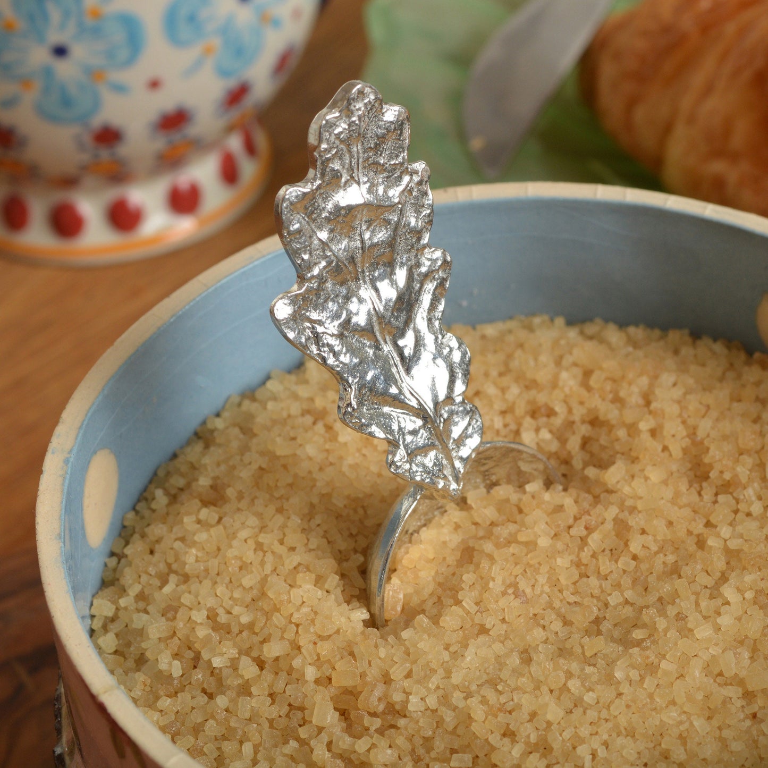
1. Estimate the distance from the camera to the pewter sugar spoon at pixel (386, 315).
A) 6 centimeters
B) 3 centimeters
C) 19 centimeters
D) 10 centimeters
C
